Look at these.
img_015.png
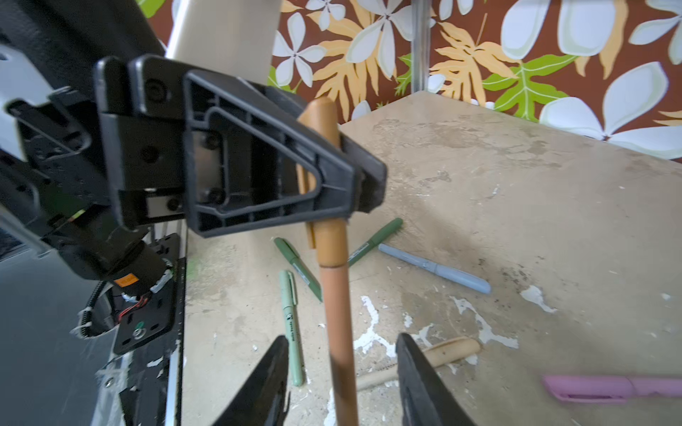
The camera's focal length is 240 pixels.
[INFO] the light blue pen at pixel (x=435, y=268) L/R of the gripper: right
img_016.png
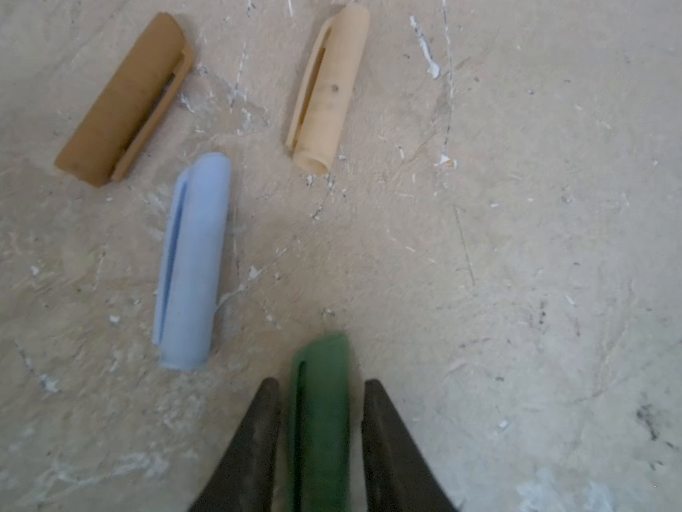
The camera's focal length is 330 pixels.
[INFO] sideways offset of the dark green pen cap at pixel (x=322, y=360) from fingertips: right by 1 millimetre
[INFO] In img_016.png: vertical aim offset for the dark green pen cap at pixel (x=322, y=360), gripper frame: up by 12 millimetres
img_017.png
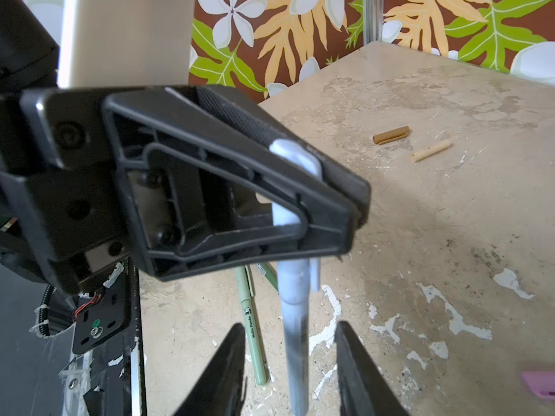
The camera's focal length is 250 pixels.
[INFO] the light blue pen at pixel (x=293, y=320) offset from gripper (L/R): right by 4 millimetres
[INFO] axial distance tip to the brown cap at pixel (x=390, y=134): 341 millimetres
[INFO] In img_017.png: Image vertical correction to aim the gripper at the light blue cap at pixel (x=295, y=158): up
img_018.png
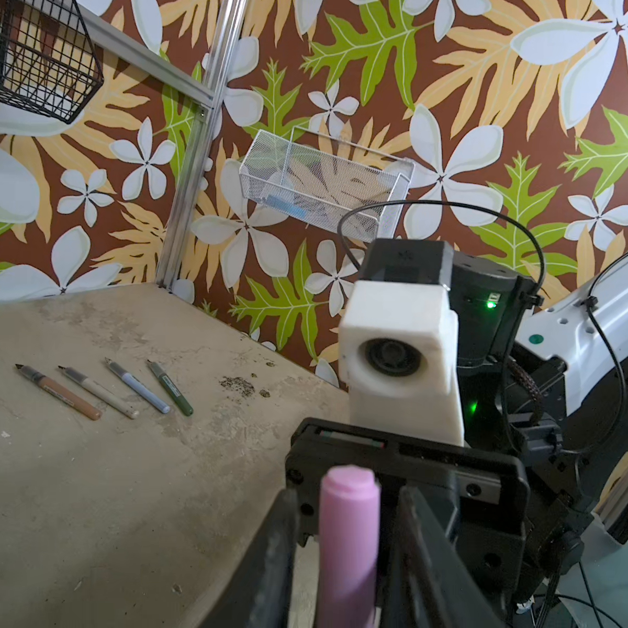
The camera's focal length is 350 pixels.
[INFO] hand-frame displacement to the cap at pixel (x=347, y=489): right by 1 millimetre, up by 25 millimetres, back by 13 millimetres
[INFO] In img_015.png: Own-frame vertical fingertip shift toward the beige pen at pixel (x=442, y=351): down
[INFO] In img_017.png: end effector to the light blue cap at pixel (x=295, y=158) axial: 11 millimetres
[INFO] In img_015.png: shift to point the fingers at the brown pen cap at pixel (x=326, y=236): left by 4 millimetres, up by 40 millimetres
